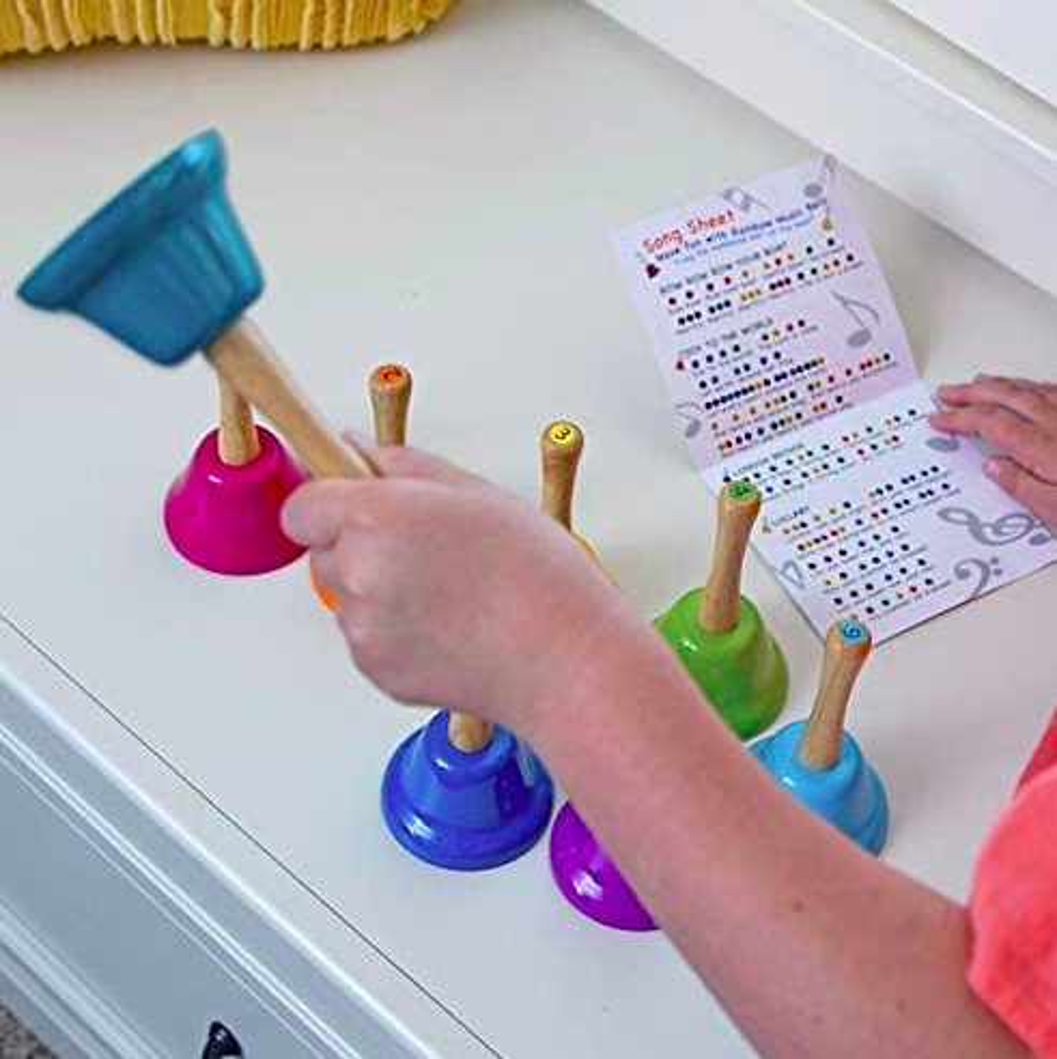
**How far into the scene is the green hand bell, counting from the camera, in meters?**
1.5 m.

